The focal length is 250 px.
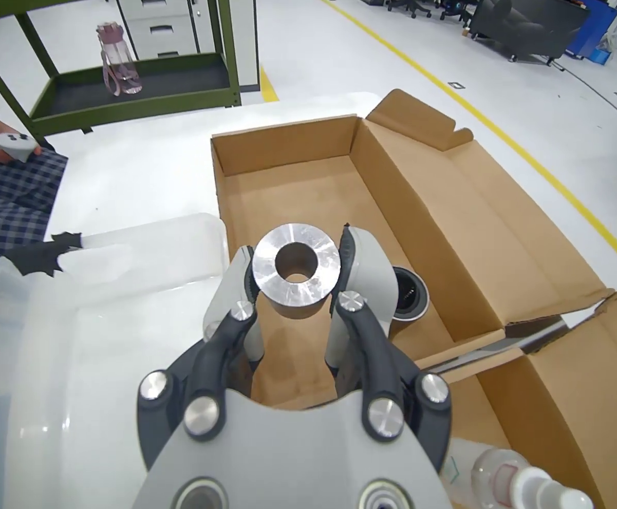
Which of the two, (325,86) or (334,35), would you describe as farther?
(334,35)

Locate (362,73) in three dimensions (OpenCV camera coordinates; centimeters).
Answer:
(44.3, -149.9, 194.4)

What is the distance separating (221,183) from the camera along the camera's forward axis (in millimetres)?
312

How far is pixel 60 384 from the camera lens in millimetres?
222

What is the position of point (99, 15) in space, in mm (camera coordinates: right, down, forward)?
(-2467, -2816, 2457)

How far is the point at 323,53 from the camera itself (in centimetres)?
211.2

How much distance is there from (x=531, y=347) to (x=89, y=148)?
65.3 centimetres

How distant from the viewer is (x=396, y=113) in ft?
1.17

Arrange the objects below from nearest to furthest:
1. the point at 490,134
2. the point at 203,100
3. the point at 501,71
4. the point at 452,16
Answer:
the point at 203,100 < the point at 490,134 < the point at 501,71 < the point at 452,16

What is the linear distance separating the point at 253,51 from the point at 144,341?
1.97 m

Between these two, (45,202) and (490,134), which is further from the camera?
(490,134)

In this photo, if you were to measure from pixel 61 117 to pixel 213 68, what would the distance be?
0.58 metres

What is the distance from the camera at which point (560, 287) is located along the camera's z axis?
0.31m

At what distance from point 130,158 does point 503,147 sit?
2.06 m

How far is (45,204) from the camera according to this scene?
0.47 metres

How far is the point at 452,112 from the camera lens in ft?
5.70

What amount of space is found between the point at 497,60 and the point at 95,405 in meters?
4.02

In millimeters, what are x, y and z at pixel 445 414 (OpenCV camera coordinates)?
(36, 43, 64)

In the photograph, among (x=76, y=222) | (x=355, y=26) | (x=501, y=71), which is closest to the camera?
(x=76, y=222)

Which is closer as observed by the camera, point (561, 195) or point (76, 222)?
point (76, 222)

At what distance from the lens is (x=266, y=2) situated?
9.467ft

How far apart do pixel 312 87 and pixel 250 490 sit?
214.3 cm

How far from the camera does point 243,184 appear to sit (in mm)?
358
